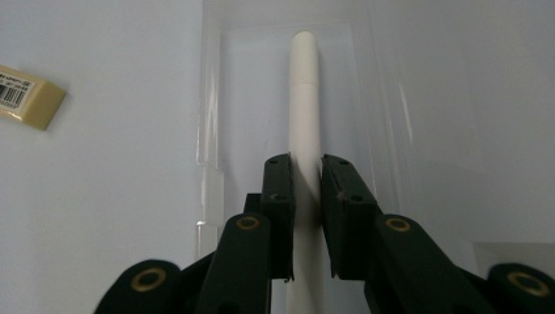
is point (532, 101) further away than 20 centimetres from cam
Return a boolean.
False

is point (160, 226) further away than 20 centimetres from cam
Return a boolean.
False

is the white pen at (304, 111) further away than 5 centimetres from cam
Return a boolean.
True

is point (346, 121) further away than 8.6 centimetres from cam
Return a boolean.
True

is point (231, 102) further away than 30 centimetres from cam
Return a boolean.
False

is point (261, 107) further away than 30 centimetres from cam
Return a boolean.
False

